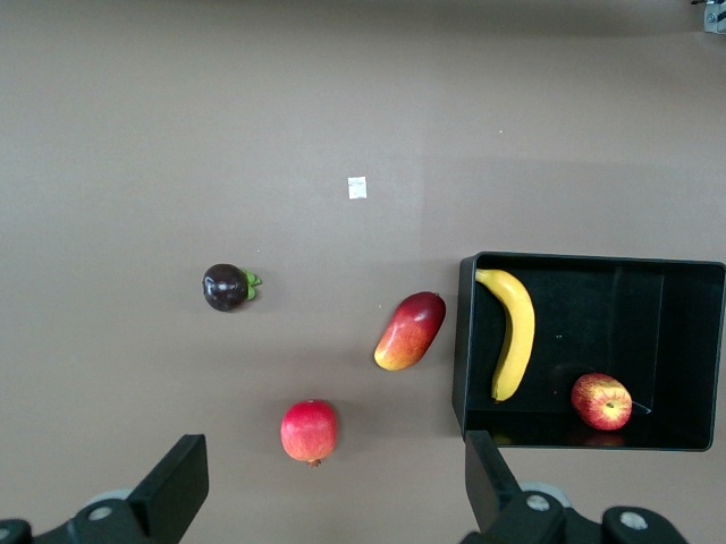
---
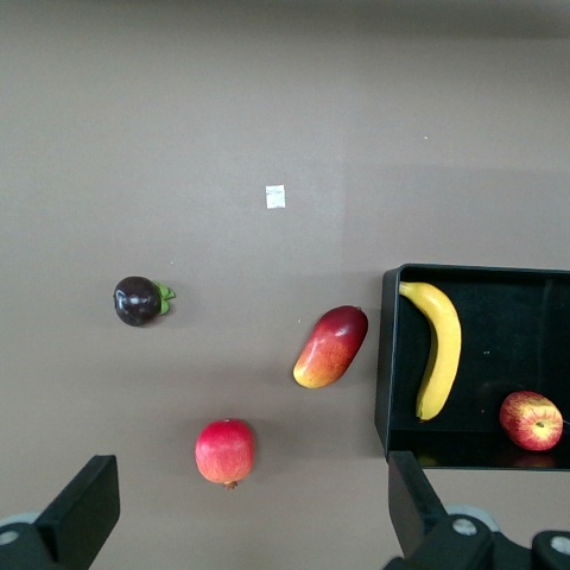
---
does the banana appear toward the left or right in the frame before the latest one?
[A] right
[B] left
A

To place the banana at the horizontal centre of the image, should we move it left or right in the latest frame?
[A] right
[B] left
B

